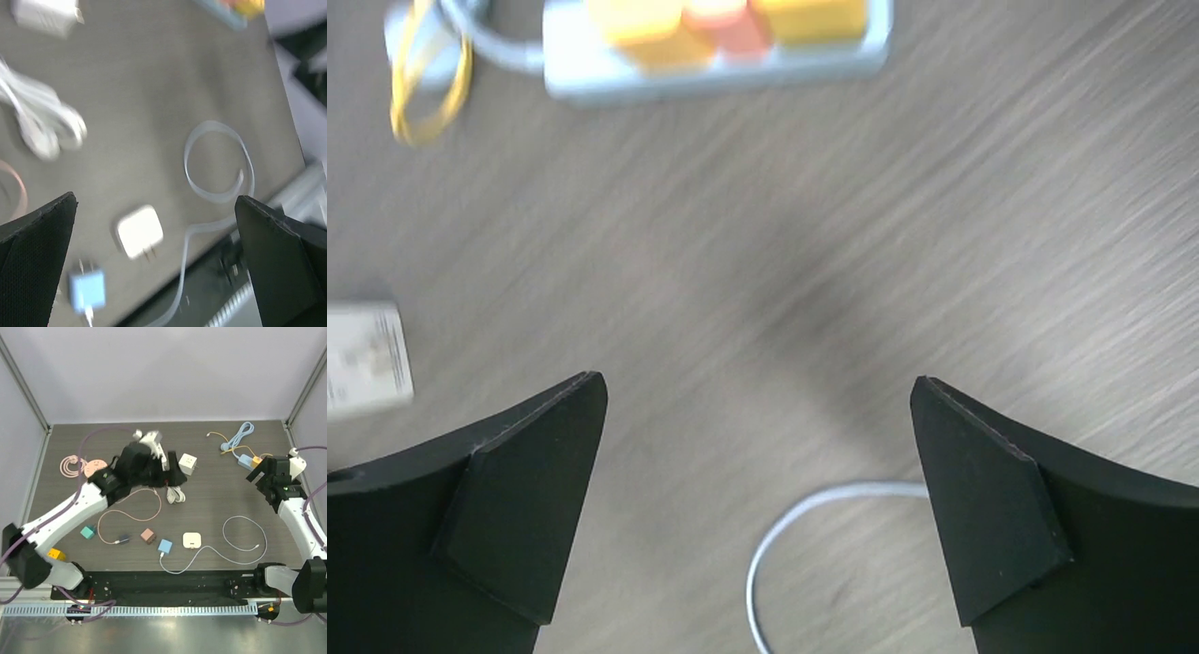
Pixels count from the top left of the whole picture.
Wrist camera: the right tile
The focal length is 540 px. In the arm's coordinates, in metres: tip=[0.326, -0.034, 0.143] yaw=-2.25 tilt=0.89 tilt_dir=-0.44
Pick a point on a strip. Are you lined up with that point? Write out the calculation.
Strip: pixel (716, 52)
Where the gripper would land, going straight down: (832, 358)
Gap right in the image ≈ -0.046 m
Gap up in the image ≈ 0.140 m
Image right, in the arm's axes = (cos(yaw), sin(yaw)) = (cos(-2.25), sin(-2.25)) = (-0.628, -0.778)
Image up, in the arm's axes = (-sin(yaw), cos(yaw)) = (0.778, -0.628)
Move = gap right × image right + gap up × image up = -0.046 × (-0.628, -0.778) + 0.140 × (0.778, -0.628) = (0.138, -0.052) m
Target = tip + move = (0.326, -0.034) + (0.138, -0.052) = (0.464, -0.086) m
Distance to move = √(0.138² + (-0.052)²) = 0.147 m
Lined up (within 0.02 m)? 0.147 ≥ 0.02, so no
